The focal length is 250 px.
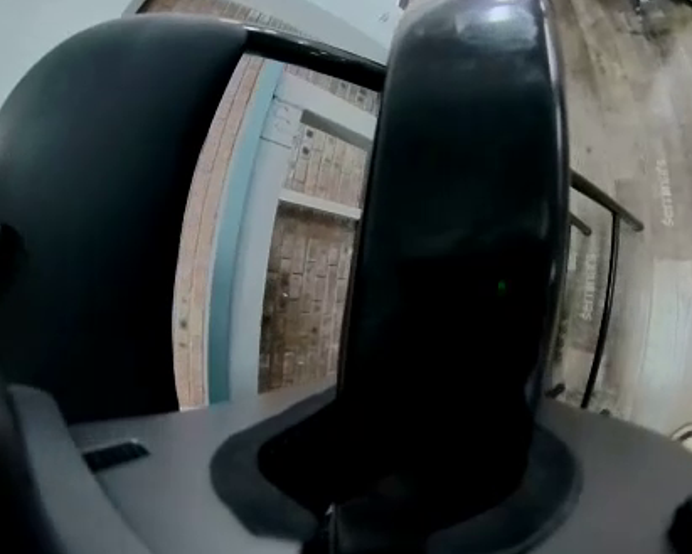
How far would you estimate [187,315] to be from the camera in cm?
100.8

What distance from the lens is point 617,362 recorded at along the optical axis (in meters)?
0.40

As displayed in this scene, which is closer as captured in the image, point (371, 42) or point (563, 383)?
point (563, 383)

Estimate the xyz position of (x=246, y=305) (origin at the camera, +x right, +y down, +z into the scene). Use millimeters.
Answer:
(-142, 41, 364)

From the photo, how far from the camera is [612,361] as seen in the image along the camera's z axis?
0.41m

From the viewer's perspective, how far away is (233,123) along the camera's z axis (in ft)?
3.27

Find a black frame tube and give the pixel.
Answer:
[610,278]

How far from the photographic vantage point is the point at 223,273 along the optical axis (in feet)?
1.07

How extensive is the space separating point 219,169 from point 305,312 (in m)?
0.73

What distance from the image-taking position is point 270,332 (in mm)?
1134

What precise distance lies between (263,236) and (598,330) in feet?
2.50

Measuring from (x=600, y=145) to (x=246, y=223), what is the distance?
86.3 centimetres

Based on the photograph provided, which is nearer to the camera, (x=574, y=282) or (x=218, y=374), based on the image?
(x=218, y=374)

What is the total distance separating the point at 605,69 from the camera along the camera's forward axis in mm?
366

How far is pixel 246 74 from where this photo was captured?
97.7 cm

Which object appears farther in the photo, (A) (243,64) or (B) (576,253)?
(A) (243,64)

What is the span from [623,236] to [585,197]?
14.9cm

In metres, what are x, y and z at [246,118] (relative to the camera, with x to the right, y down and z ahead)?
(-0.143, -0.211, 0.309)
